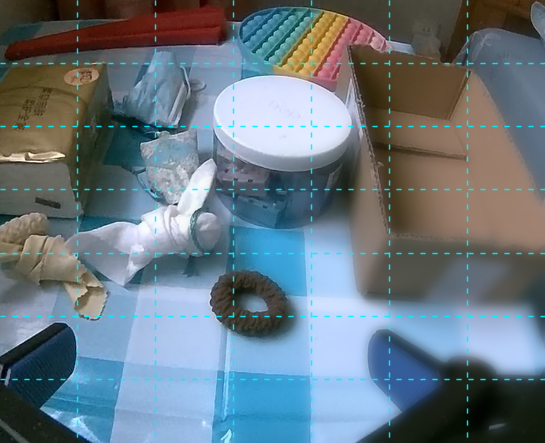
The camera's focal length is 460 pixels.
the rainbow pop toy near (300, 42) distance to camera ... 511 mm
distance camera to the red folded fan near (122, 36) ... 481 mm
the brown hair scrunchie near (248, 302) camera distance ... 286 mm
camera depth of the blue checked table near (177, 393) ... 239 mm
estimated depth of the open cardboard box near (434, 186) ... 378 mm
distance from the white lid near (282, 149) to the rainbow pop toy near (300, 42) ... 284 mm
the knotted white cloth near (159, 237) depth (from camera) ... 269 mm
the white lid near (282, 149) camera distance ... 283 mm
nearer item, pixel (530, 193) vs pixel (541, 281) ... pixel (530, 193)
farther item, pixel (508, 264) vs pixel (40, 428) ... pixel (508, 264)
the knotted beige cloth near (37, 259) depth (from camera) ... 261 mm
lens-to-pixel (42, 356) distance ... 110 mm
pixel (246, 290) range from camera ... 284 mm
